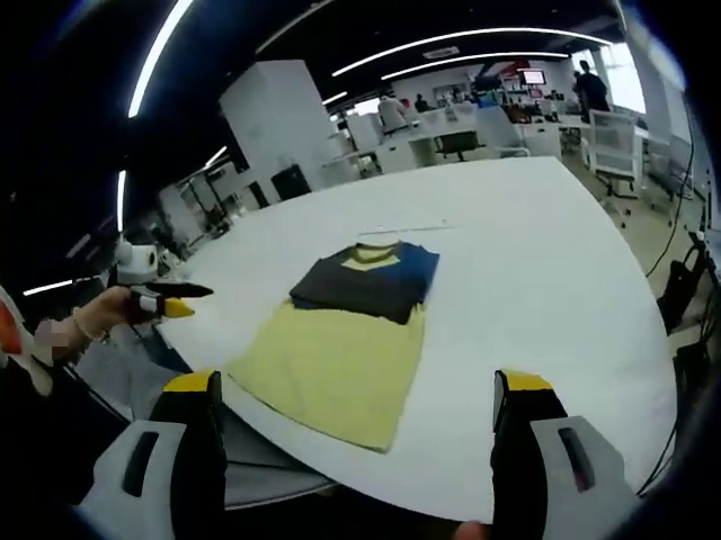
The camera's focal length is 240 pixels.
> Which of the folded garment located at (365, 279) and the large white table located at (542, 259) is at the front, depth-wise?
large white table
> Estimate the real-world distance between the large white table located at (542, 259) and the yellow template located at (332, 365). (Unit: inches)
16.9
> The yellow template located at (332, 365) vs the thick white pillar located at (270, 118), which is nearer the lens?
yellow template
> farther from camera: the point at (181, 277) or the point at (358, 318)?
point at (181, 277)
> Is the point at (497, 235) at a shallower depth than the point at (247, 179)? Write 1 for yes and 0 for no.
1
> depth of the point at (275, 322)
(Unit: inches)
19.8
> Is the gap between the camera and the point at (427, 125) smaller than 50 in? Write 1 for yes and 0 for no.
0
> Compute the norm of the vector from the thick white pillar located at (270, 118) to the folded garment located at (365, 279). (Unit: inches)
124.3
